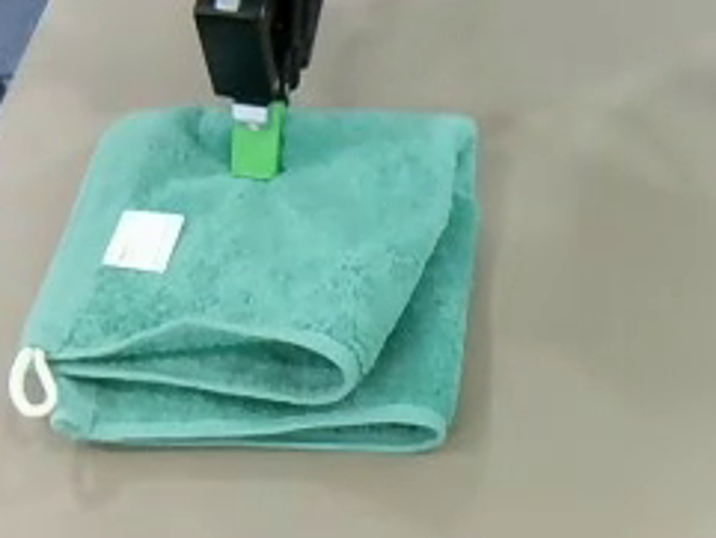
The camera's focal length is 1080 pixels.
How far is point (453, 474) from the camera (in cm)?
42.2
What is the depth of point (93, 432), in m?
0.428
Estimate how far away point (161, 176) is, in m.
0.493
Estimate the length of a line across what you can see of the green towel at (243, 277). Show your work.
True size: about 19.1 cm
Edge pixels: (48, 273), (470, 283)
Size in pixels = sqrt((470 - 48)^2 + (283 - 273)^2) = 422 px
